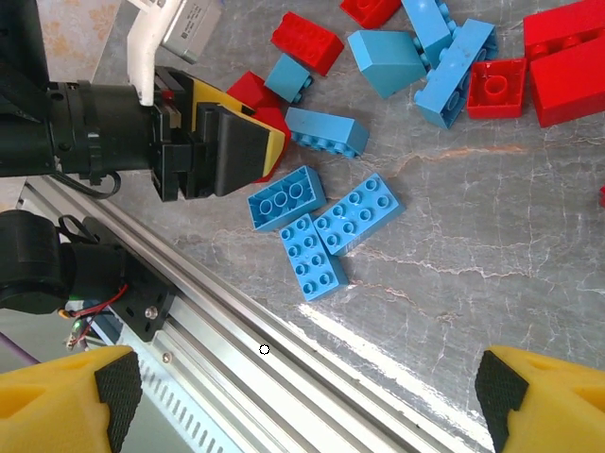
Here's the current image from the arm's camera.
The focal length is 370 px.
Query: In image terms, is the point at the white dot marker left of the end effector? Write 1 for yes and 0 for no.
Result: 1
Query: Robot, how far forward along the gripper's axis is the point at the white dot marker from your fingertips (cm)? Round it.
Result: 18
